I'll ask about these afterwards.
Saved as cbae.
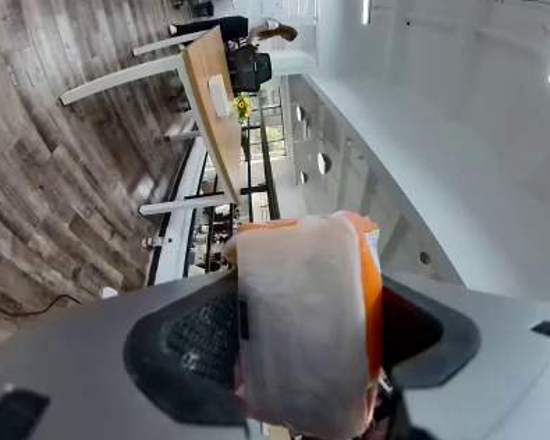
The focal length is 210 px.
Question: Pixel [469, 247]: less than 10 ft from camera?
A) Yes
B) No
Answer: A

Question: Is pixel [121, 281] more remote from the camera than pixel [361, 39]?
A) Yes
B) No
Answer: B

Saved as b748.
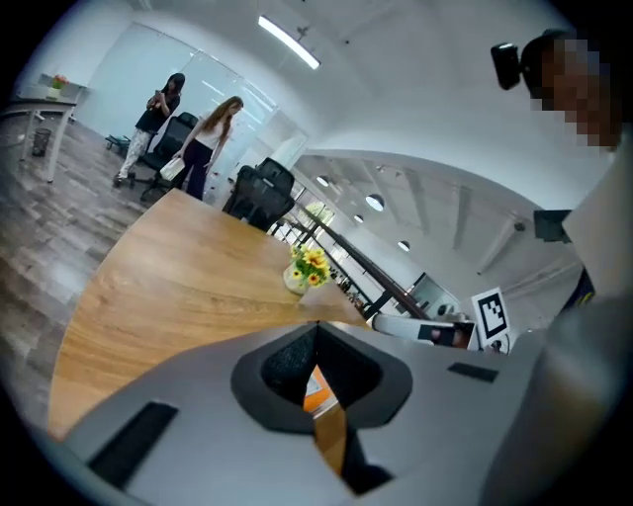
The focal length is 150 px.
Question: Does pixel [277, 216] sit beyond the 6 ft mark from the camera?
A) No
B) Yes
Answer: A

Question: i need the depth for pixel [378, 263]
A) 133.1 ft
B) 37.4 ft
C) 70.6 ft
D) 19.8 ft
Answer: D

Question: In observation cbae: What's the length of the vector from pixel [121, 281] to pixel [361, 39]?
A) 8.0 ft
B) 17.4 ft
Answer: B

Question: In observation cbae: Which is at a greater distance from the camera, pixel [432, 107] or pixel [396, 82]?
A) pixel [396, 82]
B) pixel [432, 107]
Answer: A

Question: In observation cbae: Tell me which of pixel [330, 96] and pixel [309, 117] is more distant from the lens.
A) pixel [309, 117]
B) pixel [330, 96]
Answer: A

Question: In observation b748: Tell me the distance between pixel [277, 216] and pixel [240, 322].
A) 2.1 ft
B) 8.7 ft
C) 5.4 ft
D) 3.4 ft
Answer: D

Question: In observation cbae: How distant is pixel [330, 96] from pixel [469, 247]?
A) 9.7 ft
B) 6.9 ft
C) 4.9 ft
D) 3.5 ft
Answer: A

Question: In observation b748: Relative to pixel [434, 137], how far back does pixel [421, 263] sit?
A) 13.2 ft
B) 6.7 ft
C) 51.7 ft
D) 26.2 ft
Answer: A

